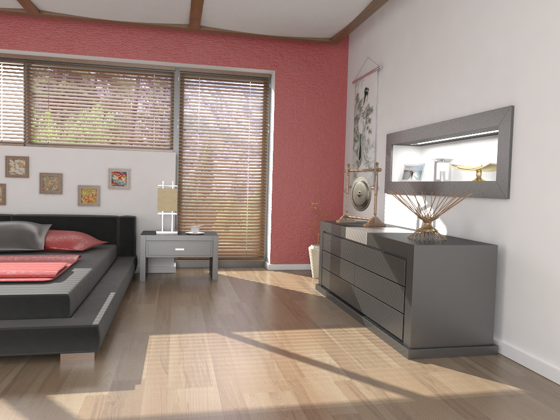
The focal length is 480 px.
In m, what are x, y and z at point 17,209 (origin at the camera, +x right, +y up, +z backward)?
(-2.45, 0.00, -4.54)

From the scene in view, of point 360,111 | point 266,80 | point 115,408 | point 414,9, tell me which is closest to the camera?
point 115,408

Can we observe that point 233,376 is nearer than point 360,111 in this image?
Yes

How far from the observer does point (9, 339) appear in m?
2.31

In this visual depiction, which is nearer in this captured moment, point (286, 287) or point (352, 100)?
point (286, 287)

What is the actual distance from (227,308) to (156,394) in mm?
1458

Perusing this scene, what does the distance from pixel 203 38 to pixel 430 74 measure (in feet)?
7.98

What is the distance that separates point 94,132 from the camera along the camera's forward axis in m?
4.96

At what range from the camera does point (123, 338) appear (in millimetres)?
2772

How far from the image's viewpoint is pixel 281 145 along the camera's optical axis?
16.8ft

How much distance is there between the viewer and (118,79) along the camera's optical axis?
4.93 m

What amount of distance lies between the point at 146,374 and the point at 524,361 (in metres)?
1.90

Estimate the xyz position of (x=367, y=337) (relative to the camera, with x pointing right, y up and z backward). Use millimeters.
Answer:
(528, -768, -2919)

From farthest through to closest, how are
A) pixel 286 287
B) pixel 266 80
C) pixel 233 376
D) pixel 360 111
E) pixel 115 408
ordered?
1. pixel 266 80
2. pixel 360 111
3. pixel 286 287
4. pixel 233 376
5. pixel 115 408

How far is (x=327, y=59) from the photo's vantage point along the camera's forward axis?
5186 mm

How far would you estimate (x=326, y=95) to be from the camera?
5.20 m

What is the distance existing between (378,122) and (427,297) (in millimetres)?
2231

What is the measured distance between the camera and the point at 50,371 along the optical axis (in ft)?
7.44

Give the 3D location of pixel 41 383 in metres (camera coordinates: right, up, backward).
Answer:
(-1.05, -0.76, -2.14)

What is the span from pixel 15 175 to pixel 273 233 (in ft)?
8.34

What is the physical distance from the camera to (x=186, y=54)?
4.88 meters

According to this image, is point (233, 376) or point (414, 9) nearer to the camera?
point (233, 376)

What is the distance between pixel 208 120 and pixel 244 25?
3.65ft
